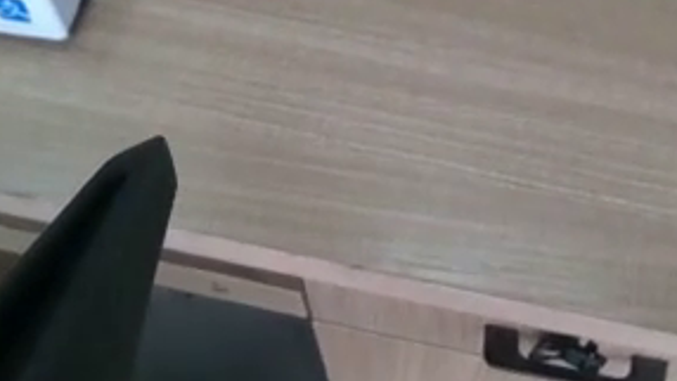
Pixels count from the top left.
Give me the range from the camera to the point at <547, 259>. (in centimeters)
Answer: Estimated at 36.9 centimeters.
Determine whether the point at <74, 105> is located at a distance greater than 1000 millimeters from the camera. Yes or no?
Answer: No.
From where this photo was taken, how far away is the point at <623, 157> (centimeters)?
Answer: Roughly 39.2 centimeters.
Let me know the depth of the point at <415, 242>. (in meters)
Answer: It's roughly 0.374 meters from the lens.
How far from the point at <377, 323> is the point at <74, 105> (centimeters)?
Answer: Close to 21.3 centimeters.
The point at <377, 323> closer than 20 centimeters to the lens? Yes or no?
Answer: No.
